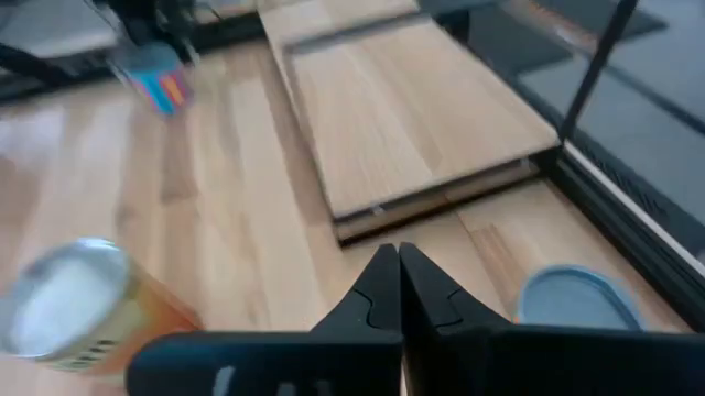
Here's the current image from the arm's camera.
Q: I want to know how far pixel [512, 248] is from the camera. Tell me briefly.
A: Approximately 0.300m.
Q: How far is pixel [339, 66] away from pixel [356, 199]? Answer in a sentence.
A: The distance is about 0.201m.
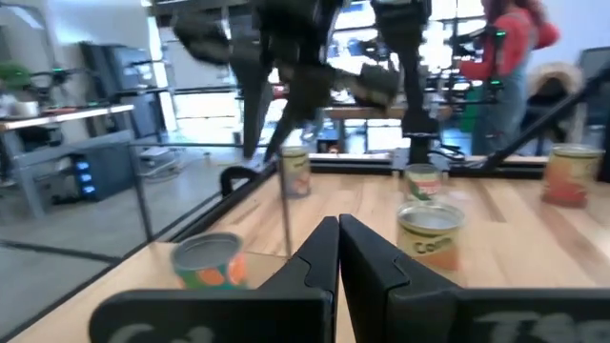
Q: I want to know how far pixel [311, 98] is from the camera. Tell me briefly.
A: Approximately 0.227m.
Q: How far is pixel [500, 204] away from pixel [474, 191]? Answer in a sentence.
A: The distance is about 0.073m.
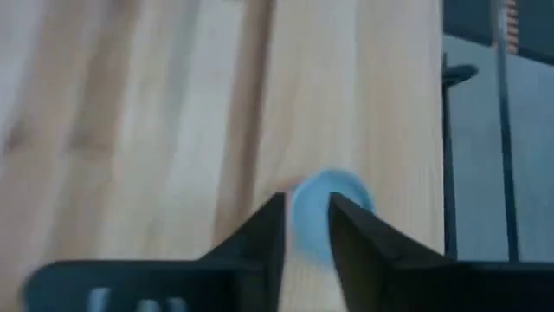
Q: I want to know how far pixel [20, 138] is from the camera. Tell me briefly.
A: Approximately 0.233m.
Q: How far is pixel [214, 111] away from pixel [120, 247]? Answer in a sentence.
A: The distance is about 0.152m.
